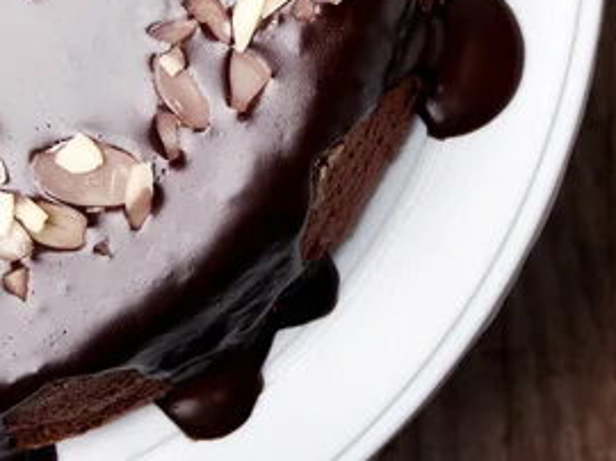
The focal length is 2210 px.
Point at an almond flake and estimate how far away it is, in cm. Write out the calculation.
Location: (85, 183)
Edges: (35, 176), (126, 179)
Apparent size = sqrt((126 - 35)**2 + (179 - 176)**2) = 91 px
True size ~ 1.5 cm
Depth = focal length * true size / apparent size = 2210 * 1.5 / 91 = 36.4 cm
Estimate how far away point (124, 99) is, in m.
0.366
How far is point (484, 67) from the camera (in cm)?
40.5
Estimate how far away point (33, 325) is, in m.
0.362
